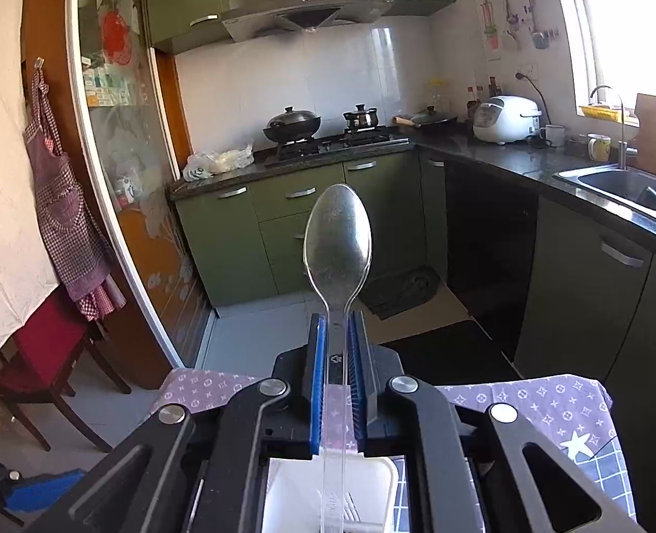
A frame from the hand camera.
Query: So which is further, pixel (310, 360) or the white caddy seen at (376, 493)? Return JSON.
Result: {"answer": "white caddy seen at (376, 493)"}
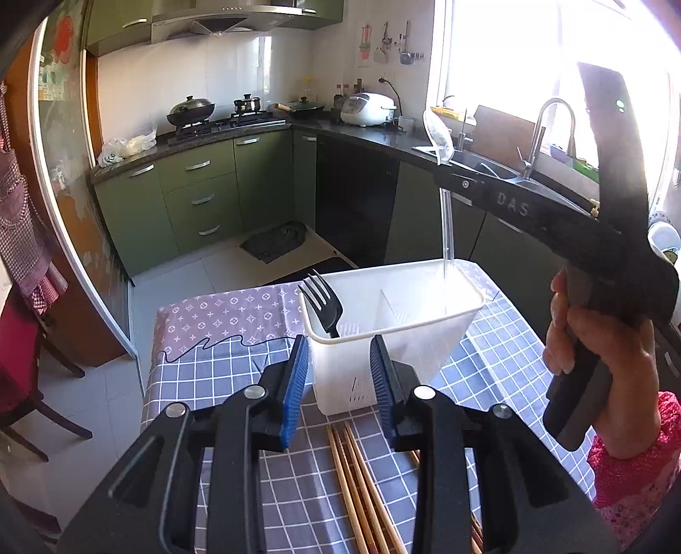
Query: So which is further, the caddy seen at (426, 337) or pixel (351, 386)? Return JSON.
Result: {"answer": "pixel (351, 386)"}
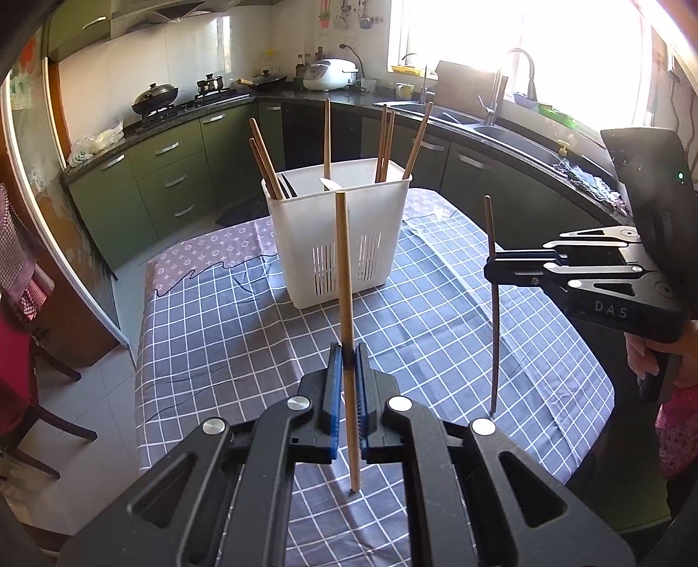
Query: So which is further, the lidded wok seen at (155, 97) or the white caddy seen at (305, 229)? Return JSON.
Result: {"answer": "lidded wok"}
